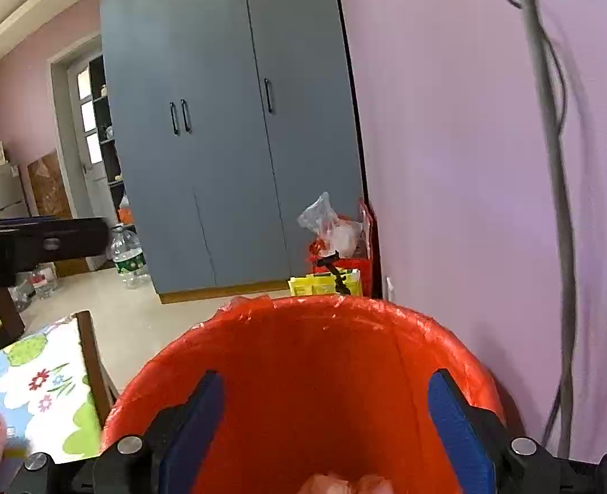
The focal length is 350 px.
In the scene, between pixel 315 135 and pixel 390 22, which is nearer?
pixel 390 22

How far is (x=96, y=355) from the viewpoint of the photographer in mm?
369

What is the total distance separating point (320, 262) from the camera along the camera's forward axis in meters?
1.408

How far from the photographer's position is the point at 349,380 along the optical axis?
0.307 meters

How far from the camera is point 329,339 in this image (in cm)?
30.3

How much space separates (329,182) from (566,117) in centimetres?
150.3

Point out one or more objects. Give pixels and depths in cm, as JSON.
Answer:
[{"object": "cloth", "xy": [51, 396], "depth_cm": 28.2}, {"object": "wall", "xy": [465, 140], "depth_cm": 25.8}, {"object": "bin", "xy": [442, 344], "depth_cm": 22.7}, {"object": "wardrobe", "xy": [221, 112], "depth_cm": 151.3}]

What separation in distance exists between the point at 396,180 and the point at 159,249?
57.54 inches

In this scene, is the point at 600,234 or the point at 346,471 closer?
the point at 600,234

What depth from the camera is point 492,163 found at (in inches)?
8.29

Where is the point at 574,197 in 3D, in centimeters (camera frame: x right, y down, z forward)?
(12.0, -2.6, 12.1)

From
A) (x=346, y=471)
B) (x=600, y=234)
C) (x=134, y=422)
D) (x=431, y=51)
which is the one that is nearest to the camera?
(x=600, y=234)

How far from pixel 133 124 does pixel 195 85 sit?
1.247 feet

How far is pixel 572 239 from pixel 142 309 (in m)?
2.122

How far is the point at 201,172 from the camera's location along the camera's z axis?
1.615 metres

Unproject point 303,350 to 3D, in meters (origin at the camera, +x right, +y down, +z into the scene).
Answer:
(0.000, 0.094, 0.309)

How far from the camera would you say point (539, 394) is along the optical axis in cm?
15.7

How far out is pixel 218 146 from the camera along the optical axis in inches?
61.74
